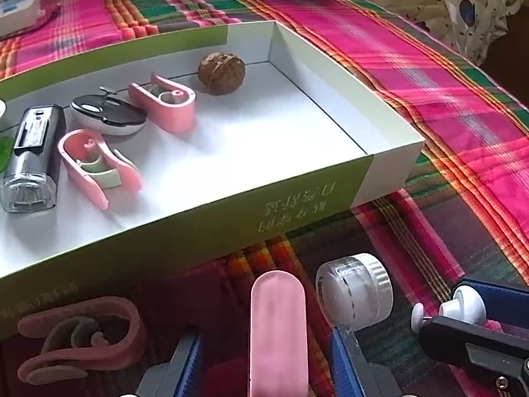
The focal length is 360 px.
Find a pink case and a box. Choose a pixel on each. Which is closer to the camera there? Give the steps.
Pink case: at (278, 375), depth ≈ 10.1 cm
Box: at (304, 144), depth ≈ 19.4 cm
Compare the depths: 10.1 < 19.4
Closer to the camera: pink case
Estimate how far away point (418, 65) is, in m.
0.29
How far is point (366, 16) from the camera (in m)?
0.37
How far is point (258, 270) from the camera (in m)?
0.15
